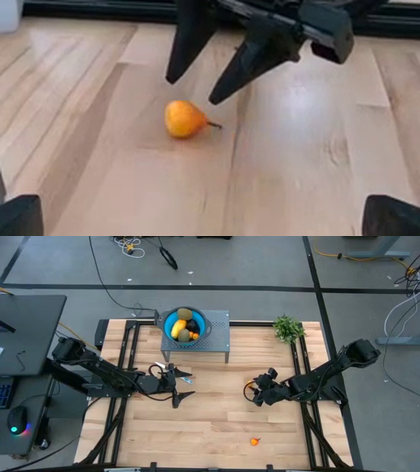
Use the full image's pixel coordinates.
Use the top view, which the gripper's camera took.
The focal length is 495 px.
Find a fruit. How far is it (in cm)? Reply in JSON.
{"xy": [186, 119], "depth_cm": 41.2}
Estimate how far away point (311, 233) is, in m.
0.330
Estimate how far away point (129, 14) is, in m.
0.646
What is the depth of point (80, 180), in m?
0.380
